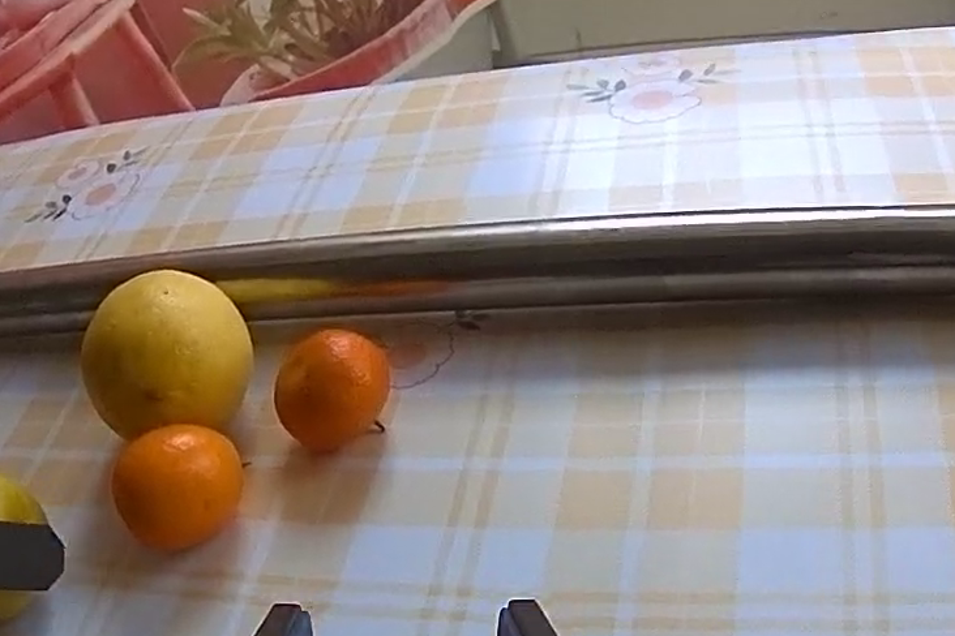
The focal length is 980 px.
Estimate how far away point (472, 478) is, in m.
0.27
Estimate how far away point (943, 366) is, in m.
0.25
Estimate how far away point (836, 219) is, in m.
0.26
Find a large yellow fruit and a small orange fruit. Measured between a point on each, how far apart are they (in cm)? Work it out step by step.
Large yellow fruit: pixel (167, 347), depth ≈ 28.4 cm
Small orange fruit: pixel (333, 375), depth ≈ 28.0 cm
Gap across the image ≈ 5.0 cm
Depth gap = 28.4 - 28.0 = 0.4 cm
Total distance = √(gap across the image² + depth gap²) = √(5.0² + 0.4²) = 5.0 cm
